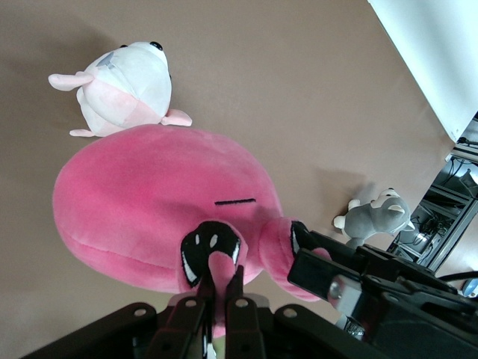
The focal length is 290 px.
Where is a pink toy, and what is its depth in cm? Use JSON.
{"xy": [158, 205], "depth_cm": 19.3}
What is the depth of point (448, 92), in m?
0.923
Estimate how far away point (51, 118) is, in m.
0.437
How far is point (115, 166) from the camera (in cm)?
19.8
